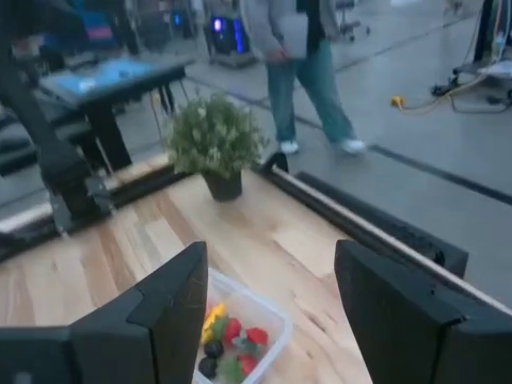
[INFO] fingertip line-up move for the red strawberry at pixel (234, 326) (m): left: 0.017, then down: 0.254
[INFO] fingertip line-up move for the dark berry at pixel (212, 346) (m): left: 0.044, then down: 0.275
[INFO] fingertip plane to the red strawberry at pixel (234, 326) (m): 0.253
